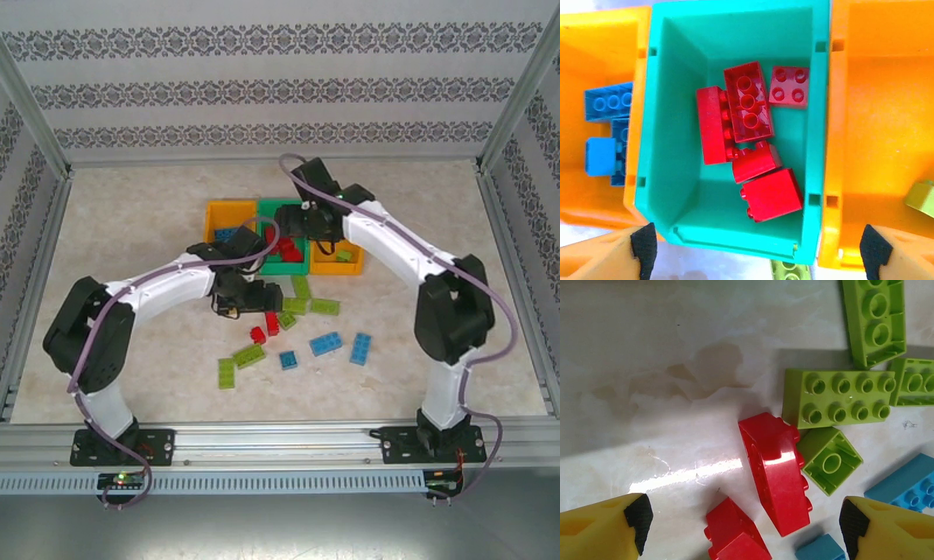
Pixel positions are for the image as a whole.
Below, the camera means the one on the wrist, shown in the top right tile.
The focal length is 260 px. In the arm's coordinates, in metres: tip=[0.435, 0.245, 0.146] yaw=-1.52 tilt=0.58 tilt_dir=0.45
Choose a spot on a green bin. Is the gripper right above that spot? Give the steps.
Green bin: pixel (677, 54)
Where the gripper would land: (790, 199)
Offset right in the picture ≈ -0.081 m
Offset up in the picture ≈ 0.109 m
Picture right, in the arm's axes = (cos(yaw), sin(yaw)) = (cos(-1.52), sin(-1.52)) = (0.051, -0.999)
Picture up, in the arm's axes = (-sin(yaw), cos(yaw)) = (0.999, 0.051)
Move = offset right · picture right + offset up · picture up = -0.081 · (0.051, -0.999) + 0.109 · (0.999, 0.051) = (0.105, 0.086) m
Target = tip + move = (0.435, 0.245) + (0.105, 0.086) = (0.540, 0.331) m
Length of the move = √(0.105² + 0.086²) = 0.136 m
Lined up (within 0.02 m)? 0.136 ≥ 0.02, so no
